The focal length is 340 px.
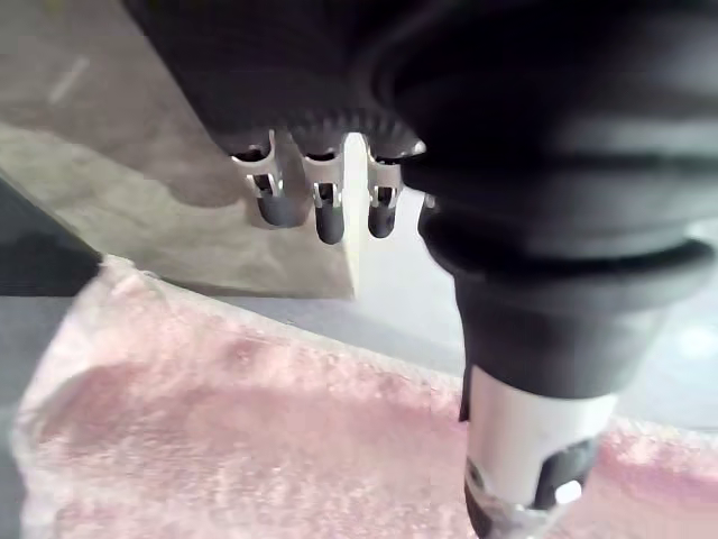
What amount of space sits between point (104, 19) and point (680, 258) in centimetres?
17.0

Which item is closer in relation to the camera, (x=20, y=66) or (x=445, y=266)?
(x=445, y=266)

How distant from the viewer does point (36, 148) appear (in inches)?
6.46

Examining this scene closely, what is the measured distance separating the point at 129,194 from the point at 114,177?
0.013 meters

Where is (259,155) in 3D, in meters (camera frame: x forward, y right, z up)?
(0.121, -0.039, 0.045)

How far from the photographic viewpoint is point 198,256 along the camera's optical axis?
0.229 meters

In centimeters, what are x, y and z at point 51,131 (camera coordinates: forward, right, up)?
(16.1, -15.2, 7.1)

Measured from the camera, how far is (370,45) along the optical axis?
66 mm

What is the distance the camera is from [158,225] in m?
0.210

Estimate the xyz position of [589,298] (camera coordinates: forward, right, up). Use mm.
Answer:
(64, 41, -3)

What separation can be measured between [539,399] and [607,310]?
25mm

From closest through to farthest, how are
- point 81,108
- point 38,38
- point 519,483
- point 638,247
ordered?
1. point 638,247
2. point 519,483
3. point 38,38
4. point 81,108

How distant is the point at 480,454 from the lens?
92 mm

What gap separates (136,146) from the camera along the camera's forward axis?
16.0 cm

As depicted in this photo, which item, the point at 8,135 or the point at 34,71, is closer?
the point at 34,71

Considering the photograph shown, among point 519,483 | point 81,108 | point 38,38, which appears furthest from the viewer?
point 81,108

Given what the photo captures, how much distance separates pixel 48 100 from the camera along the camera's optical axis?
0.449 feet

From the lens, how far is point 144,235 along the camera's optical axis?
216 mm

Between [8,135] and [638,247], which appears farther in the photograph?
[8,135]

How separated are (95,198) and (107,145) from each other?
0.160 feet

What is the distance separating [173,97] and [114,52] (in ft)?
0.076

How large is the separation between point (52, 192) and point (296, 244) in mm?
135

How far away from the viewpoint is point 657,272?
61 millimetres
